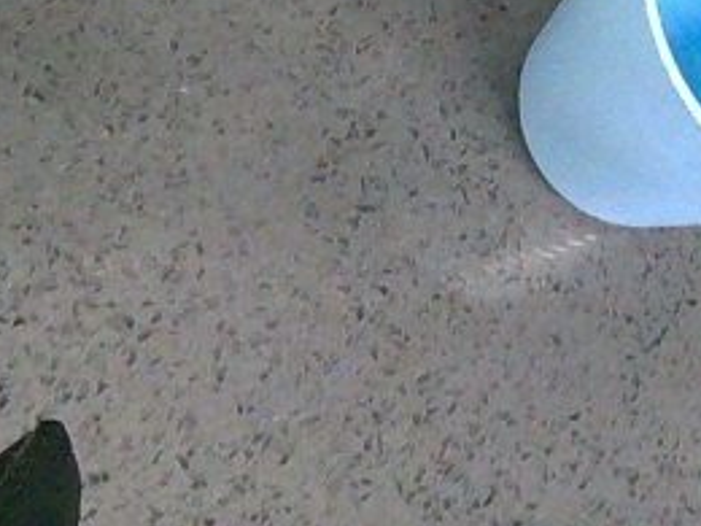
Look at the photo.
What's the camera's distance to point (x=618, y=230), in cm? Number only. 25.6
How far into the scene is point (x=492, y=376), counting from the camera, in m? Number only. 0.242
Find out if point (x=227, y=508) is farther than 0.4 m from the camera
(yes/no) No.
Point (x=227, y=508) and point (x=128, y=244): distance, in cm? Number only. 5.9
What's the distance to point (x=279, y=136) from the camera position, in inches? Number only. 9.4
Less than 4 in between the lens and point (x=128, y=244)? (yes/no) No.
